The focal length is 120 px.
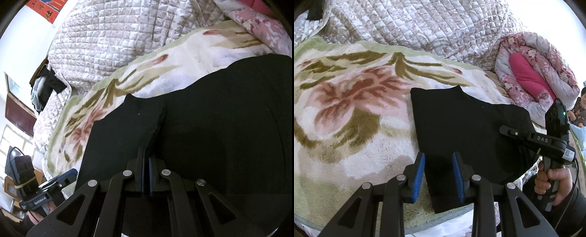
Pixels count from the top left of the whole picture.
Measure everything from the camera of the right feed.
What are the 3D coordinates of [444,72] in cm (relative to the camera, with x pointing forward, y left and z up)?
(32.4, -1.3, 13.6)

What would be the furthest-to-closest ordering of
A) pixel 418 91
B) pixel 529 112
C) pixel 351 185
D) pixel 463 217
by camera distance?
pixel 529 112, pixel 418 91, pixel 463 217, pixel 351 185

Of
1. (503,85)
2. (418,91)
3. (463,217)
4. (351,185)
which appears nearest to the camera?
(351,185)

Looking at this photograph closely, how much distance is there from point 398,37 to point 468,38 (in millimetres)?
296

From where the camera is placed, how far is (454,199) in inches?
4.60

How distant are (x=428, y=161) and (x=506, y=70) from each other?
1.978 ft

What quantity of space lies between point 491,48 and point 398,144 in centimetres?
59.6

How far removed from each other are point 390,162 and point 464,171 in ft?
0.287

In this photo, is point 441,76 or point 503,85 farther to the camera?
point 503,85

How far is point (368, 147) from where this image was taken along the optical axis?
0.400 ft

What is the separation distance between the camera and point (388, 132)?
14.7 centimetres

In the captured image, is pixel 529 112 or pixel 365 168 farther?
pixel 529 112

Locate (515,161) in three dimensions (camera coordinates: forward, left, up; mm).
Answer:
(193, -157, -87)

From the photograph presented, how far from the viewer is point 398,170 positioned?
0.121m

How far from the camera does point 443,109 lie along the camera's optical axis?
204 millimetres

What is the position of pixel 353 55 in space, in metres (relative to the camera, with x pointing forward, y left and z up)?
(0.216, 0.226, 0.172)

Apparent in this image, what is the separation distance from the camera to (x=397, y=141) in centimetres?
14.5

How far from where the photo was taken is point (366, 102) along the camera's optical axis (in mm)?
158

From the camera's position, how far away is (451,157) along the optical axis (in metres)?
0.153

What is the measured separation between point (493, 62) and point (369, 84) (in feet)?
2.032

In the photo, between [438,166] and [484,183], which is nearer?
[484,183]

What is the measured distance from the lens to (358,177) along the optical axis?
0.095 metres
